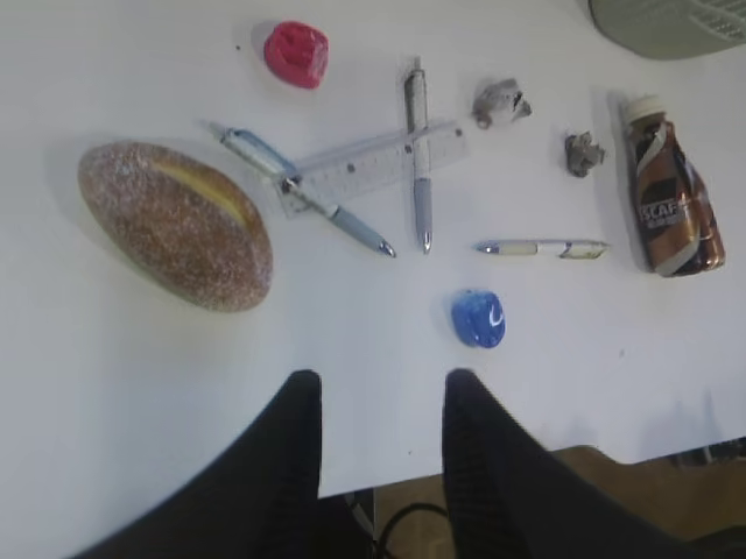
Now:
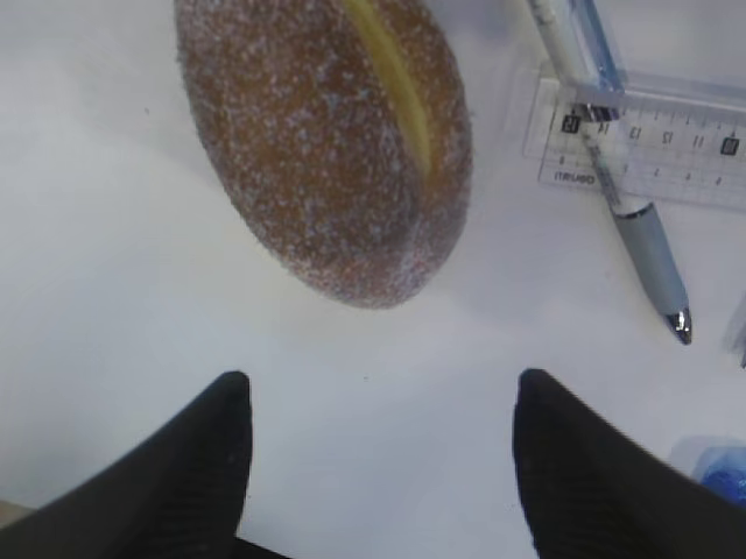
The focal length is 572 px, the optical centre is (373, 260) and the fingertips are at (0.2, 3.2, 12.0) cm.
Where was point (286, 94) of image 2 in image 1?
[178, 214]
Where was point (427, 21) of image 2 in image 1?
[211, 168]
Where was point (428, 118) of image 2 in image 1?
[233, 202]
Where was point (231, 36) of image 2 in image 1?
[143, 205]
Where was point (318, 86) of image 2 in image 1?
[188, 206]
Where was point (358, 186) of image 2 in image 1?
[224, 237]
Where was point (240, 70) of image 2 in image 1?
[154, 215]
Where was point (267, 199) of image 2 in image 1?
[191, 259]
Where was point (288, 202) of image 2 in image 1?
[200, 255]
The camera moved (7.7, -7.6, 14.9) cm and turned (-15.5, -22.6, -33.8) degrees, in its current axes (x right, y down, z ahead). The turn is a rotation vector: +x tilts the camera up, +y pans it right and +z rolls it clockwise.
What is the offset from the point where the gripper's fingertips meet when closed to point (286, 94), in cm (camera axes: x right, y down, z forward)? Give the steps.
In image 1: (178, 214)
Lens distortion: small
With the camera's turn undone = (178, 214) rotated by (15.5, 22.6, 33.8) degrees = (500, 22)
Disparity in x = 500 - 286 = 214 px
Pixels from centre = 500 - 373 = 127 px
Depth = (focal length * move right - pixels from centre * move ahead) / disparity = (572 * 7.7 - 127 * 14.9) / 214 = (4404.4 - 1892.3) / 214 = 2512.1 / 214 = 11.7 cm
Right of the camera = (x - centre x) * depth / focal length = (286 - 373) * 11.7 / 572 = -1.8 cm
Down from the camera = (y - centre y) * depth / focal length = (94 - 260) * 11.7 / 572 = -3.4 cm
Offset = (right, down, depth) - fingertips = (-1.8, -3.4, 11.7) - (0.2, 3.2, 12.0) = (-2.0, -6.6, -0.3) cm
Between the fingers? no
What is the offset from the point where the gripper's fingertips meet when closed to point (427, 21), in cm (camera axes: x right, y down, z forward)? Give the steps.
In image 1: (211, 168)
Lens distortion: small
With the camera's turn undone = (211, 168) rotated by (15.5, 22.6, 33.8) degrees = (558, -9)
Disparity in x = 558 - 427 = 131 px
Pixels from centre = 558 - 373 = 185 px
Depth = (focal length * move right - pixels from centre * move ahead) / disparity = (572 * 7.7 - 185 * 14.9) / 131 = (4404.4 - 2756.5) / 131 = 1647.9 / 131 = 12.6 cm
Right of the camera = (x - centre x) * depth / focal length = (427 - 373) * 12.6 / 572 = 1.2 cm
Down from the camera = (y - centre y) * depth / focal length = (21 - 260) * 12.6 / 572 = -5.3 cm
Offset = (right, down, depth) - fingertips = (1.2, -5.3, 12.6) - (0.2, 3.2, 12.0) = (1.0, -8.5, 0.6) cm
Between the fingers? no
